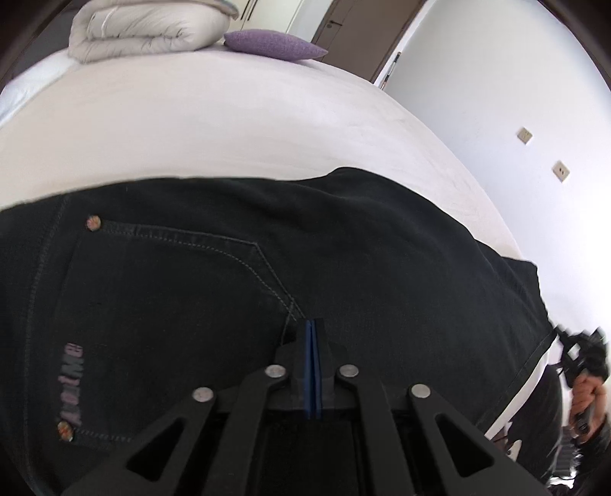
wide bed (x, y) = 237,126
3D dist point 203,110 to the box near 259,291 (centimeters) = Box not found
